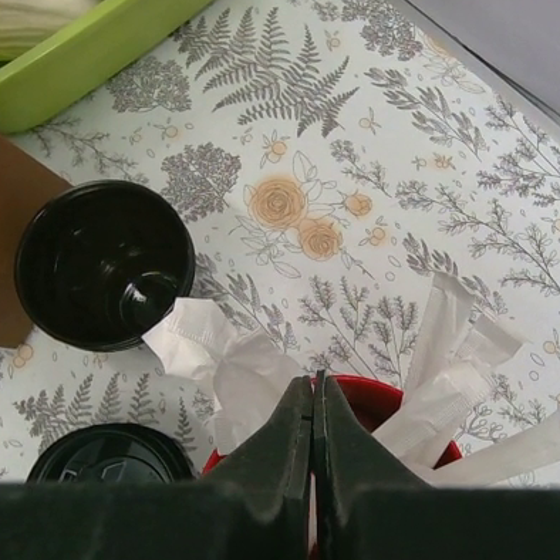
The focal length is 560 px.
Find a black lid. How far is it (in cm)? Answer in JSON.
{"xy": [115, 452], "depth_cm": 32.7}
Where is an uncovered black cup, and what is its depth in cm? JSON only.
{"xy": [103, 267], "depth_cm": 33.8}
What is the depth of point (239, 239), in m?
0.394
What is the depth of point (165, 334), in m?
0.177
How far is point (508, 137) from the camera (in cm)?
41.3
